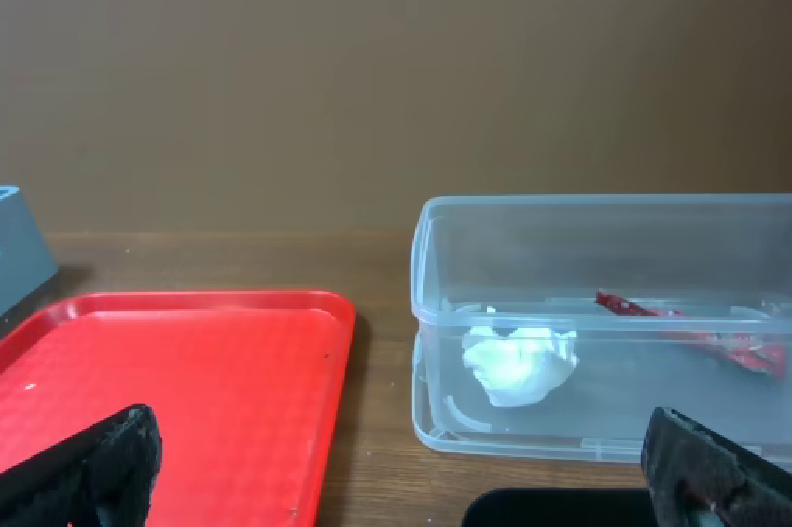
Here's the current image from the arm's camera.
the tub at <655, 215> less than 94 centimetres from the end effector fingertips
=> Yes
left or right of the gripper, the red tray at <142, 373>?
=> Left
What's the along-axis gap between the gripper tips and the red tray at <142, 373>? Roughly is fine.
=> Approx. 25 centimetres
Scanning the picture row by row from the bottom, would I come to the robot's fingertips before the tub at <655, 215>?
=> Yes
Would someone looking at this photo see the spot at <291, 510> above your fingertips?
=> No
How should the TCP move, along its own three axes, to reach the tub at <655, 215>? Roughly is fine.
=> Right by 21 centimetres; down by 8 centimetres; forward by 32 centimetres
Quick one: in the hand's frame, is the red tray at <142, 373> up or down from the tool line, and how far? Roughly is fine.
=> Down by 19 centimetres
